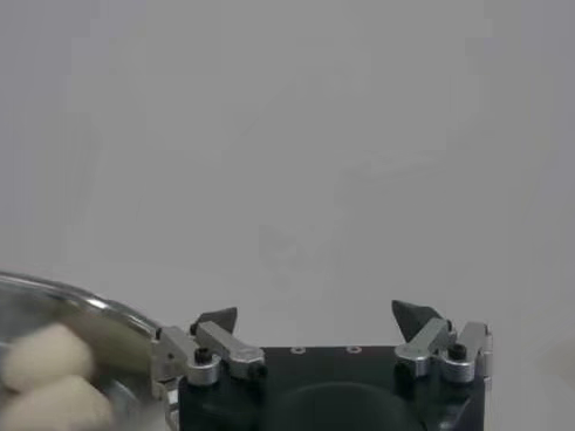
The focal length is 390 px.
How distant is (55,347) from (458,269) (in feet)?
1.572

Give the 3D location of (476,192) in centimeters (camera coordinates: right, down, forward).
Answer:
(26.4, -3.2, 53.1)

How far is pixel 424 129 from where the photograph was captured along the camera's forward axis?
562 millimetres

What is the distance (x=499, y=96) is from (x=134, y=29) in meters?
0.664

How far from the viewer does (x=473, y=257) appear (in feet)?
1.691

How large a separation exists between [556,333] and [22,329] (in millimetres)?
620

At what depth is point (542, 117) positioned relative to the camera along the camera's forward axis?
1.697 feet

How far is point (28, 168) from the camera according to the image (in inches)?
30.46

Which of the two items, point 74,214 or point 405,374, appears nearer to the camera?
point 405,374

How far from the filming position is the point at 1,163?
0.795 meters

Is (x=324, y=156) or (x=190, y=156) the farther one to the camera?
(x=190, y=156)

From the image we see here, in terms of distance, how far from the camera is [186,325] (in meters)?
0.629

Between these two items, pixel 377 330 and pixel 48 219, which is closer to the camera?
pixel 377 330

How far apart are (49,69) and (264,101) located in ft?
1.588

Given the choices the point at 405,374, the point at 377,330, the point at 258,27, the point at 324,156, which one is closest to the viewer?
the point at 405,374

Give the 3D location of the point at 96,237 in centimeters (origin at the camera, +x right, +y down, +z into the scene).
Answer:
(-34.4, 3.9, 70.3)

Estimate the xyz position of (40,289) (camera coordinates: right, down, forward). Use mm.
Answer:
(-264, 80, 415)

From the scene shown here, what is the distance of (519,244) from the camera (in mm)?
503

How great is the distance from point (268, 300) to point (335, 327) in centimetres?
11.1

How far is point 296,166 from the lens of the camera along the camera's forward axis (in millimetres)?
617

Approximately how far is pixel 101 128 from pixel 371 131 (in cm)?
50.7

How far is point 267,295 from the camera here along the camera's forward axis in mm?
595

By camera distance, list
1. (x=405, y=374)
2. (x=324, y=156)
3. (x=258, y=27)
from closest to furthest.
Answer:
1. (x=405, y=374)
2. (x=324, y=156)
3. (x=258, y=27)
